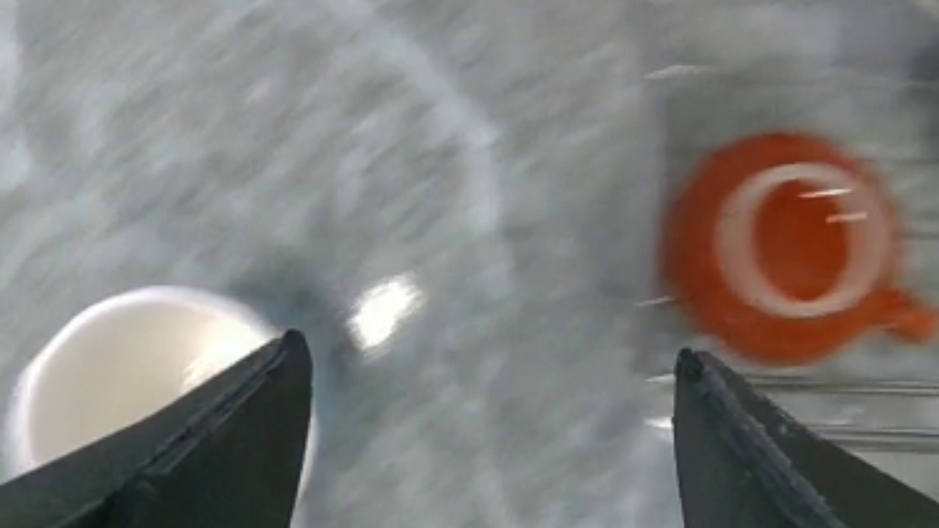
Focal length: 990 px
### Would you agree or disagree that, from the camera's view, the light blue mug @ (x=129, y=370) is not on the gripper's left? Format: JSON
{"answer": "disagree"}

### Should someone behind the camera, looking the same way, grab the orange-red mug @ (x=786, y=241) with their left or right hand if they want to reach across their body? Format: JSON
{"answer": "left"}

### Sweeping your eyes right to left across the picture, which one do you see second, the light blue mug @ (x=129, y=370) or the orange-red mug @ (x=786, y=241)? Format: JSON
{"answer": "the light blue mug"}

